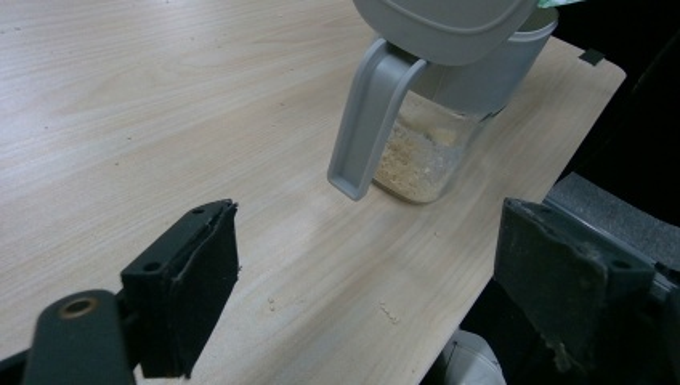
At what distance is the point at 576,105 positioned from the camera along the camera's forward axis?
34.1 centimetres

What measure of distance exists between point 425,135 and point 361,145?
0.121 ft

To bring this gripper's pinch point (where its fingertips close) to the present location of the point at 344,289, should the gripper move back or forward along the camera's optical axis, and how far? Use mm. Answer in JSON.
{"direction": "forward", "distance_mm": 52}

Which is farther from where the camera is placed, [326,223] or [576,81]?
[576,81]

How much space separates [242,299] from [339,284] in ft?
0.15

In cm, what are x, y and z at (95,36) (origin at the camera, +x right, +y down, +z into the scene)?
(-18.9, -12.1, 26.7)

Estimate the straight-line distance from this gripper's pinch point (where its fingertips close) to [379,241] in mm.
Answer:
78

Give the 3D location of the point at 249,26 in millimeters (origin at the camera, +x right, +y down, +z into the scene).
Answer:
(-85, -157, 326)

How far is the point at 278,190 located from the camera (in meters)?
0.20

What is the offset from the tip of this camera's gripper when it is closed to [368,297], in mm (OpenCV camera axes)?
(4, 42, 52)

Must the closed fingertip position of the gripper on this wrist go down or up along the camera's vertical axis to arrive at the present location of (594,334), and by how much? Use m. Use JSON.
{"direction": "down", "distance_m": 0.020}

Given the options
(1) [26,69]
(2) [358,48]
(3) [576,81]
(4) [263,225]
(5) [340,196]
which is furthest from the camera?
(3) [576,81]

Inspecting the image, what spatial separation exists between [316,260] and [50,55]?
0.24 meters

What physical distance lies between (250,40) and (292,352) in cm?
26.7

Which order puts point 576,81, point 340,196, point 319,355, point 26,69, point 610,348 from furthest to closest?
point 576,81, point 26,69, point 340,196, point 319,355, point 610,348

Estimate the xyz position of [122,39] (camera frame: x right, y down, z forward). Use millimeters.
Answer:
(-171, -121, 271)

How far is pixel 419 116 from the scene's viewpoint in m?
0.17

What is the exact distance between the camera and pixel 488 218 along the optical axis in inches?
8.44

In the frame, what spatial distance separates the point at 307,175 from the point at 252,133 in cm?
4.9

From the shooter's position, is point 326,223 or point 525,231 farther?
point 326,223

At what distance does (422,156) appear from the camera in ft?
0.60

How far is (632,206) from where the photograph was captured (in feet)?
3.59

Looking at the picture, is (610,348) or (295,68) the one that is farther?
(295,68)

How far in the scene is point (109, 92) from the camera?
0.23 metres

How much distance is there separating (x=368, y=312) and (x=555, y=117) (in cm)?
27.0

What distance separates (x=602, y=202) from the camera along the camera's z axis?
1.16 metres

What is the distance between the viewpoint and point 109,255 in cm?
15.4
